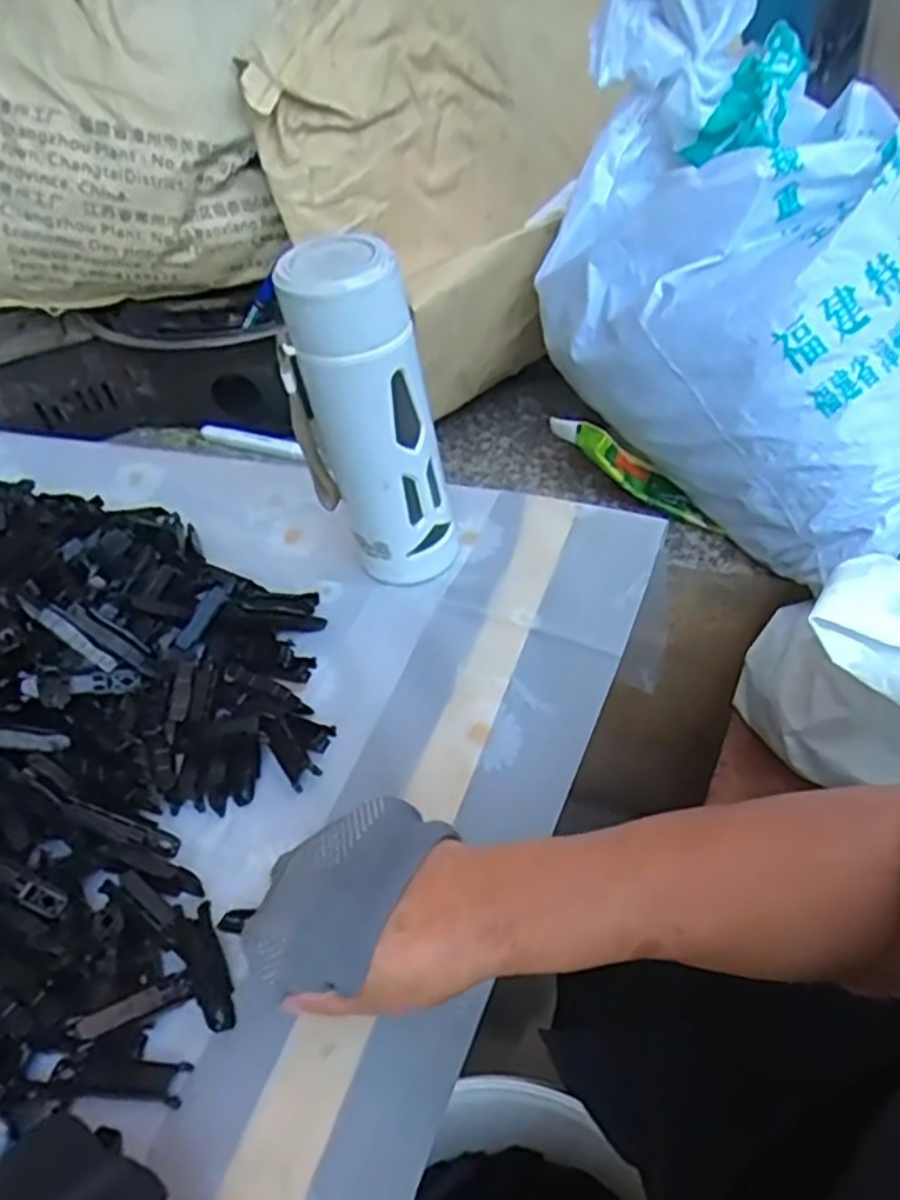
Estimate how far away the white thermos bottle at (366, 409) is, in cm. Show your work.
Edges: (327, 235), (398, 586)
Real size ~ 22.9 cm
Apparent size = sqrt((398 - 327)**2 + (586 - 235)**2) = 358 px
Focal length ~ 800 px
Distance = focal length * real size / apparent size = 800 * 22.9 / 358 = 51.2 cm
